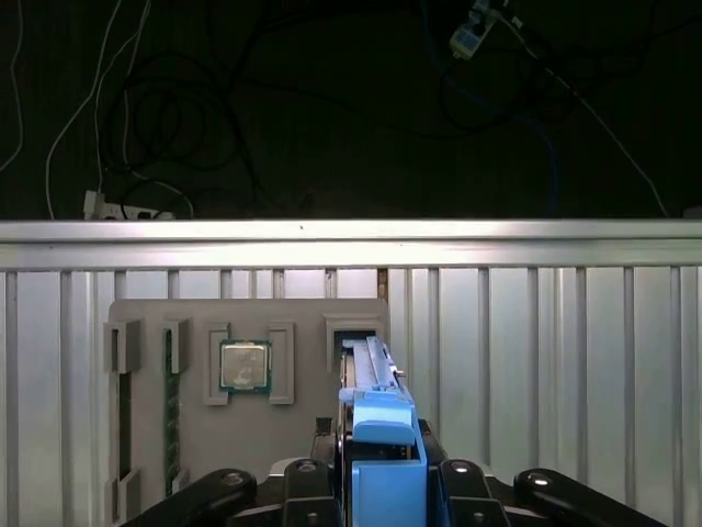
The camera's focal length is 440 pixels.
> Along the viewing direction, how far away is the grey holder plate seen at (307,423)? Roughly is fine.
33 cm
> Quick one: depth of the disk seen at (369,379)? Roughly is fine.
18 cm
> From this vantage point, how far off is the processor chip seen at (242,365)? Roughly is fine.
31 cm
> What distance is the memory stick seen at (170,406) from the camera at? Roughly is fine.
30 cm
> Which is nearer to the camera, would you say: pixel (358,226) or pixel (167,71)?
pixel (358,226)
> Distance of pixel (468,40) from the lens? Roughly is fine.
116 cm
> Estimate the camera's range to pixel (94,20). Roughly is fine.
115 cm
